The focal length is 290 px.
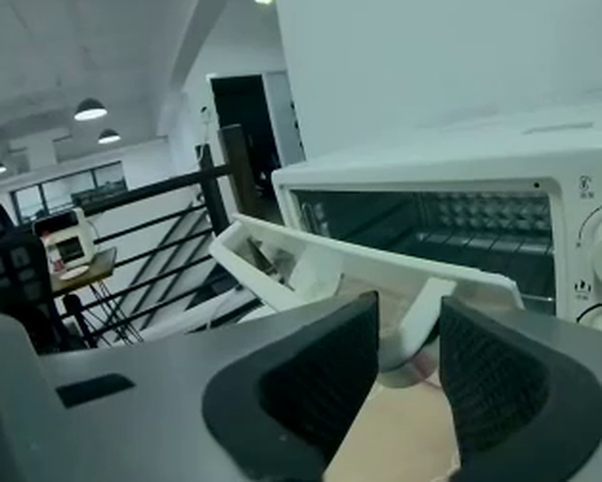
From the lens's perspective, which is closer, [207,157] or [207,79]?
[207,157]

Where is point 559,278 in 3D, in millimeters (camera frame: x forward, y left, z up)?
(130, -147, -34)

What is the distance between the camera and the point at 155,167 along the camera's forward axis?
541.4 centimetres

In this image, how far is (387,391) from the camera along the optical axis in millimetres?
348

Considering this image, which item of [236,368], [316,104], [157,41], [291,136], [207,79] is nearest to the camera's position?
[236,368]

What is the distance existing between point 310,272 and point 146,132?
599.0 cm

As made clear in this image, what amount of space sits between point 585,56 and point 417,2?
1.254 ft

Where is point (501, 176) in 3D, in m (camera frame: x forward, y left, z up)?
(0.131, -0.110, 0.031)

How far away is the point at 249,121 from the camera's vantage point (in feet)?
15.570

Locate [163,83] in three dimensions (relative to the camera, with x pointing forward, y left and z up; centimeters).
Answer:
(359.3, 197.8, 192.3)

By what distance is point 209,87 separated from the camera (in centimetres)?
409.9

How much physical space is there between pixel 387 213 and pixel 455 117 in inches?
10.49

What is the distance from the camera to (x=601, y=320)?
10.9 centimetres

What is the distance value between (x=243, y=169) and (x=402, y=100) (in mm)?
1681

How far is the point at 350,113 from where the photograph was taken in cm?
78.4

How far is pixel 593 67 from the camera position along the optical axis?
0.749ft

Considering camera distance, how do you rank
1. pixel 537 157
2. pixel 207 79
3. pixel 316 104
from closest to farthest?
pixel 537 157 → pixel 316 104 → pixel 207 79

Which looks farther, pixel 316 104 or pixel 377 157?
pixel 316 104

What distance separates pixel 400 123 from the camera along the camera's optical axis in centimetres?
63.8

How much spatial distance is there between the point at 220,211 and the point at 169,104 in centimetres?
294.5

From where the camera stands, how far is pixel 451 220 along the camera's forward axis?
0.472 metres

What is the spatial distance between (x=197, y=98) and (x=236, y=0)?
4.826 feet

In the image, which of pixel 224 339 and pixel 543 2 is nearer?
pixel 224 339
